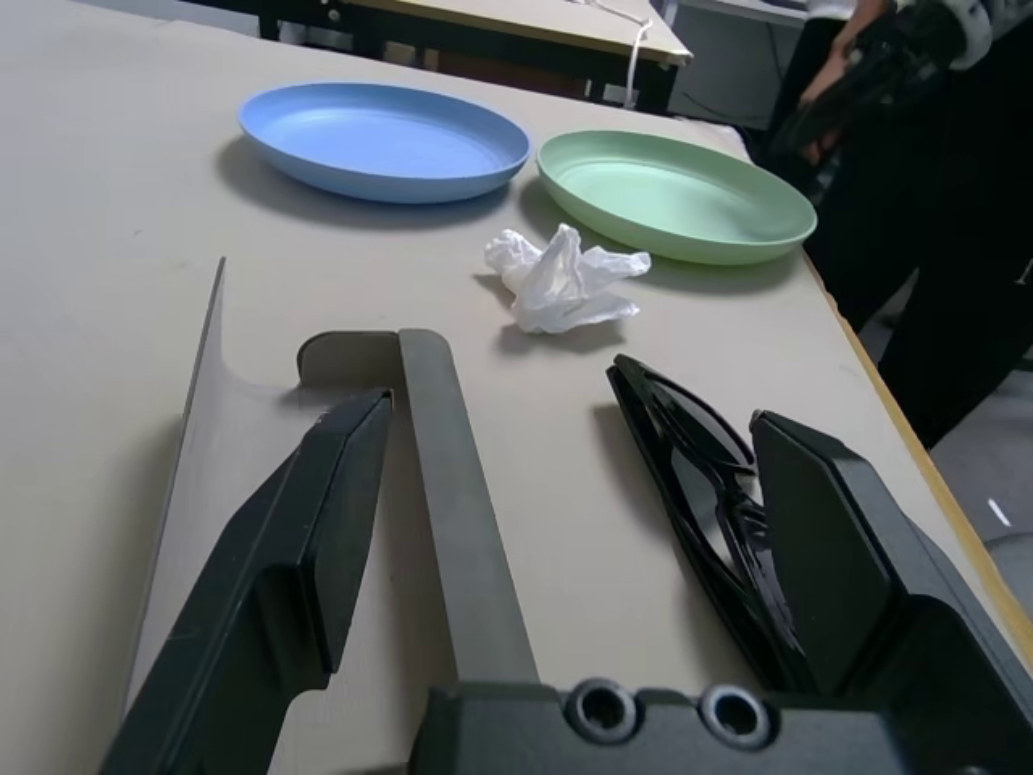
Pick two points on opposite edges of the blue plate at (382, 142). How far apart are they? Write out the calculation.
Physical size ~ 18.3 cm
Edge pixels: (244, 129), (527, 157)
Apparent size = sqrt((527 - 244)**2 + (157 - 129)**2) = 284 px
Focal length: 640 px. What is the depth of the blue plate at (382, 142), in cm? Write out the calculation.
Distance = focal length * physical size / apparent size = 640 * 18.3 / 284 = 41.2 cm
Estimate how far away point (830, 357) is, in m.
0.334
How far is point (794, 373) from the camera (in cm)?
31.7
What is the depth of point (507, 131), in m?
0.462
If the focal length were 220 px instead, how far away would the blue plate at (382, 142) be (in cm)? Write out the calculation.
Distance = focal length * physical size / apparent size = 220 * 18.3 / 284 = 14.2 cm
